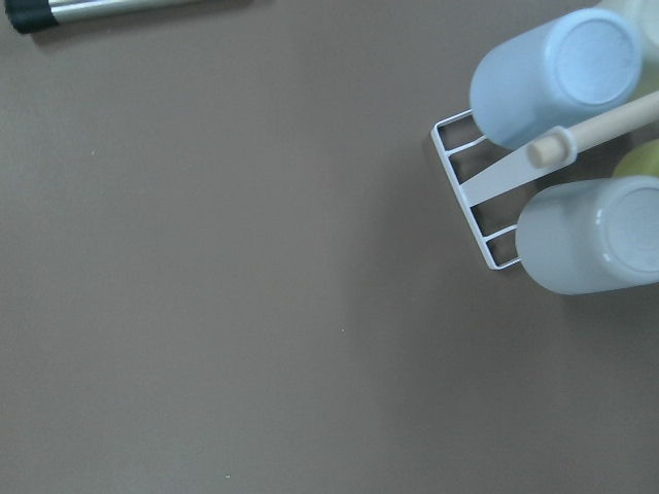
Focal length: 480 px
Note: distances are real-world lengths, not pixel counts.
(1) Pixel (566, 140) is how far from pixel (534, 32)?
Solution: 8.1 cm
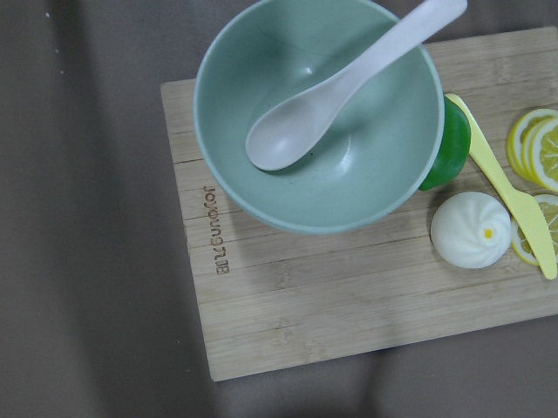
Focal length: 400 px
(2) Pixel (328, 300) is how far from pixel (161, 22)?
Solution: 26.2 cm
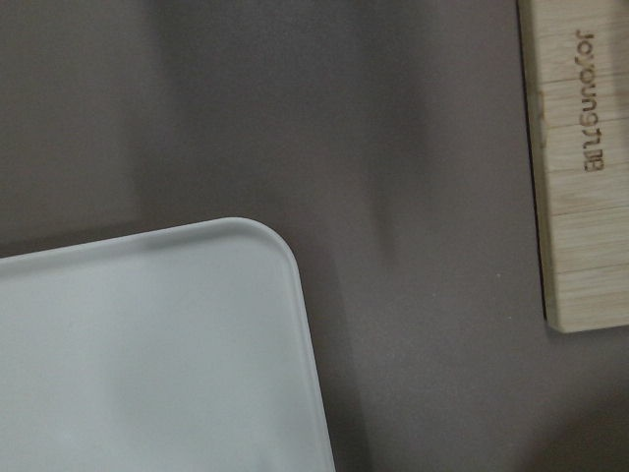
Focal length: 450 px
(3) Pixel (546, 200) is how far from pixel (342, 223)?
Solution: 10.7 cm
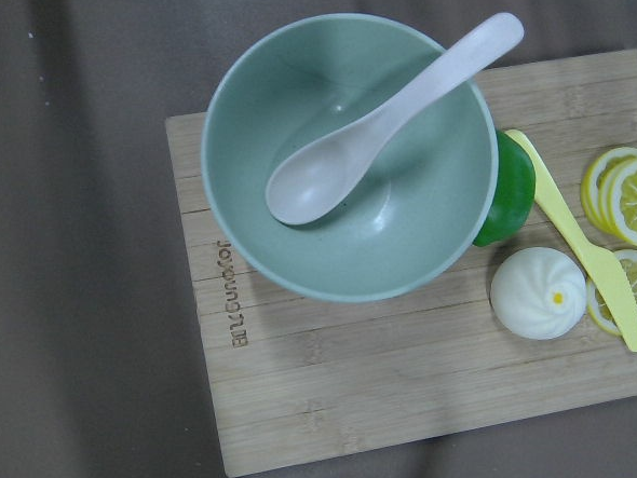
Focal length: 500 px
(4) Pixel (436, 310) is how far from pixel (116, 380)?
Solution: 21.9 cm
